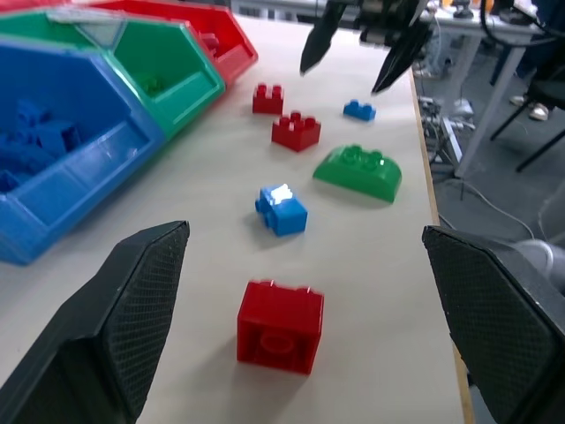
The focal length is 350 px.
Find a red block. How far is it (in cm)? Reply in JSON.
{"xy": [279, 318], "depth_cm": 13.0}
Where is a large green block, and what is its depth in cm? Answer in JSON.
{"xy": [181, 93], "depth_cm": 28.0}
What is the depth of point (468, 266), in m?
0.080
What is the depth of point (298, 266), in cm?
19.5
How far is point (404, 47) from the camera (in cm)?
32.5
